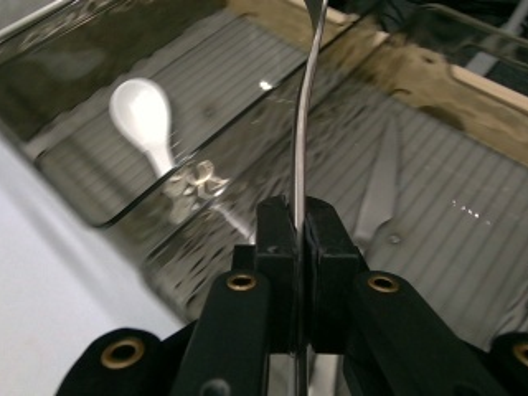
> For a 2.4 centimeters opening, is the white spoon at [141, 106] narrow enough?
no
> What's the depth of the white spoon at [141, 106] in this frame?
29.2 centimeters
